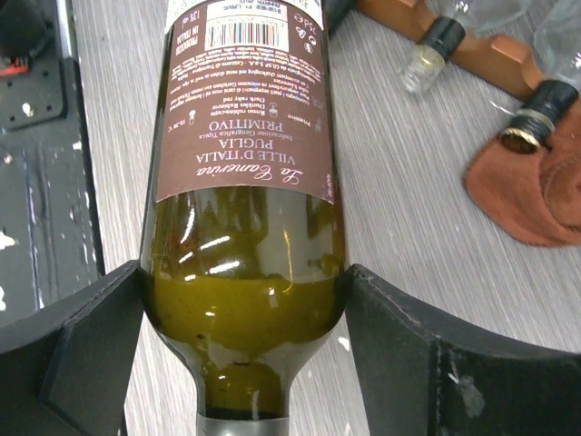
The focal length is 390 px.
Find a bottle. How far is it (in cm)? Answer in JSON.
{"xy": [243, 245], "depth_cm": 11.0}
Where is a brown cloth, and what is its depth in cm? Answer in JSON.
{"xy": [556, 194], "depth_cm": 28.3}
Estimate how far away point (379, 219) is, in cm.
33.1
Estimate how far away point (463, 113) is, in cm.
34.0
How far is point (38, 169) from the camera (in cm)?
38.4
